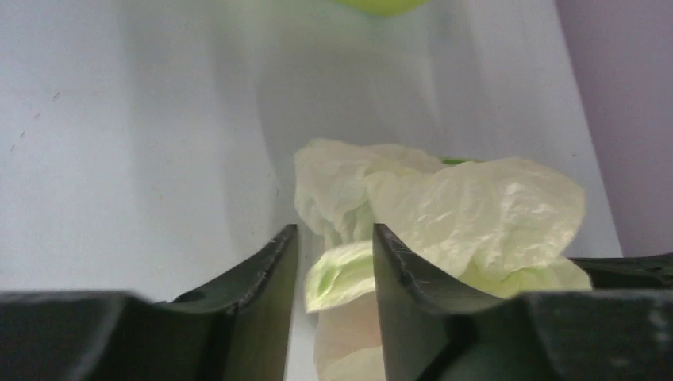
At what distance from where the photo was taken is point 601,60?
0.630 meters

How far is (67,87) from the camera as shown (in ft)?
0.810

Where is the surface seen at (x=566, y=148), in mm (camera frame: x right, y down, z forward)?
(353, -67, 527)

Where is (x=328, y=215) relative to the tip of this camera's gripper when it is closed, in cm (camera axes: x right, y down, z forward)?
(-0.5, -0.4, 6.3)

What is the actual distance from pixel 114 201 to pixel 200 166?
6.6 centimetres

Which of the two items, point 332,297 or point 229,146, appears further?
point 229,146

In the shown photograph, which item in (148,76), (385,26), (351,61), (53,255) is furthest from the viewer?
(385,26)

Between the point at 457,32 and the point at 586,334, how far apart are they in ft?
1.653

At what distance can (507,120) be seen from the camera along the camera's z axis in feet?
1.551

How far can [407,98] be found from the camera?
0.396 metres

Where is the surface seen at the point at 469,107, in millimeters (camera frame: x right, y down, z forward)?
(169, -108, 442)

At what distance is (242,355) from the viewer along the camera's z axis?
0.064 m

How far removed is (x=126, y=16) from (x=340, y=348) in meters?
0.305

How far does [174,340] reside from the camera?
4.4 cm

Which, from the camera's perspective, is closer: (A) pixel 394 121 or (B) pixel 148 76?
(B) pixel 148 76

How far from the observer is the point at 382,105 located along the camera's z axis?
377mm

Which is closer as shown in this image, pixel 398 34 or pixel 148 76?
pixel 148 76

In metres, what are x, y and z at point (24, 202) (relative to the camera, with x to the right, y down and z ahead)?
(-0.209, 0.008, 0.225)

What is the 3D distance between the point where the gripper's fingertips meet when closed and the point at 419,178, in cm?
7.4

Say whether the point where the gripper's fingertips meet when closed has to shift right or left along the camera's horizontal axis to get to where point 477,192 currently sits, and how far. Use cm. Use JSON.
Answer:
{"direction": "right", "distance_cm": 7.8}

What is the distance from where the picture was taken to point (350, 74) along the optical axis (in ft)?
1.198

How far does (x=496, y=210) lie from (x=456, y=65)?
0.321 m

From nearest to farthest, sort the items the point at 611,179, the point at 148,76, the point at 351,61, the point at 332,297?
the point at 332,297
the point at 148,76
the point at 351,61
the point at 611,179

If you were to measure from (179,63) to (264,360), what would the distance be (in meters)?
0.279

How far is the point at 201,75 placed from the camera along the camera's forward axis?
29.3 centimetres

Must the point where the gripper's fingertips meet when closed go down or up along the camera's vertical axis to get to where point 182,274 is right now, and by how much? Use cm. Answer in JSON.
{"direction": "down", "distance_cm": 4.4}

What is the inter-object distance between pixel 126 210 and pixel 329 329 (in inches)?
6.73
